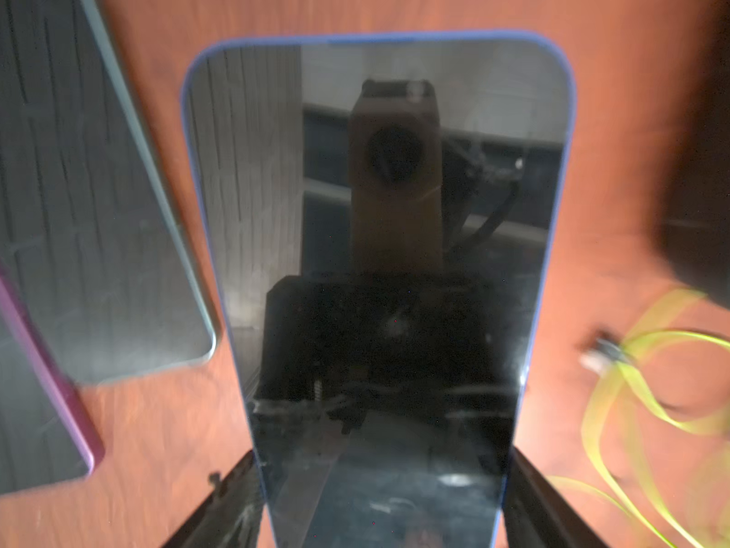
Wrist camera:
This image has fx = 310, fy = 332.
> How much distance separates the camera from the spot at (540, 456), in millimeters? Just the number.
194
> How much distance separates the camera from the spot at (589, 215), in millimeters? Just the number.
160
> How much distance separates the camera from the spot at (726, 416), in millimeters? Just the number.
197
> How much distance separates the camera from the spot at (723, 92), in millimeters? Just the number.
134
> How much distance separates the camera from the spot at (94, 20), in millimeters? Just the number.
123
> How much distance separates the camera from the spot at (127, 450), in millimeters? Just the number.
174
